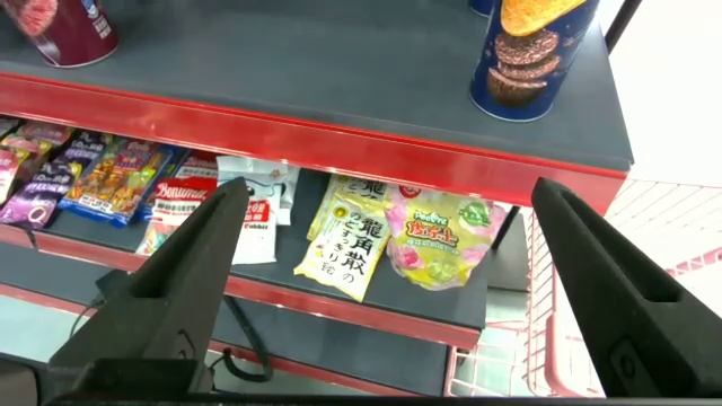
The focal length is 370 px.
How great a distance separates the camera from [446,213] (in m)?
0.535

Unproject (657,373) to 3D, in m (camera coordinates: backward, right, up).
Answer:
(-0.070, 0.057, -0.033)

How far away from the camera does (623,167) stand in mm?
263

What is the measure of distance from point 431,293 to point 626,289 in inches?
22.94

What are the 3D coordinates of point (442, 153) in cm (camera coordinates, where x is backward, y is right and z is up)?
(-28.3, 6.3, 3.7)

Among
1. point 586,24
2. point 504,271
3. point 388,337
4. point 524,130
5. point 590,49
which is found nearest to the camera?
point 586,24

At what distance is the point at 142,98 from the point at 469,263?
475mm

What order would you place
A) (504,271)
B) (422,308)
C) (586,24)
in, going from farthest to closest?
(504,271), (422,308), (586,24)

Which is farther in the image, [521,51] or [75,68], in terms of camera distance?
[75,68]

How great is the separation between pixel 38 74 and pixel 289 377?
899 millimetres

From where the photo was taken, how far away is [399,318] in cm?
63.2

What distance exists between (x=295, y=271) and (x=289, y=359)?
42.4 centimetres

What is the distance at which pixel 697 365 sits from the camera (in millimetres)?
64

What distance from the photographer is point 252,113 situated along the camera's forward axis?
0.984 feet

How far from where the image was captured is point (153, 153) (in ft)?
2.586

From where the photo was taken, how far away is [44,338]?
3.575 feet

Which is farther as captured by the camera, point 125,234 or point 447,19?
point 125,234

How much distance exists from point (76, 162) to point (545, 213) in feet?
3.163

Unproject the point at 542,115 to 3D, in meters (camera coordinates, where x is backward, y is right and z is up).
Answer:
(-0.287, 0.142, 0.068)

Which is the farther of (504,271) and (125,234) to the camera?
(504,271)

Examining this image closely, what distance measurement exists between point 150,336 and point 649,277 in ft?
0.346

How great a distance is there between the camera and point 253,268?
2.196ft

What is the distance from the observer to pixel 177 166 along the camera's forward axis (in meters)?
0.787
